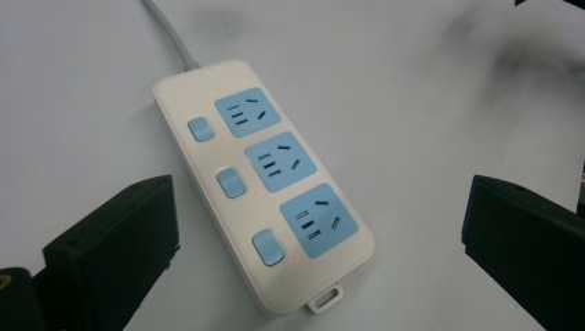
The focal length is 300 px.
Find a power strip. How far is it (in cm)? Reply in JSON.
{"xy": [295, 232], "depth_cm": 16.1}
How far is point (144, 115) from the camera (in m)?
0.217
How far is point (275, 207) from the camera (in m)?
0.167
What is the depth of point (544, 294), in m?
0.065
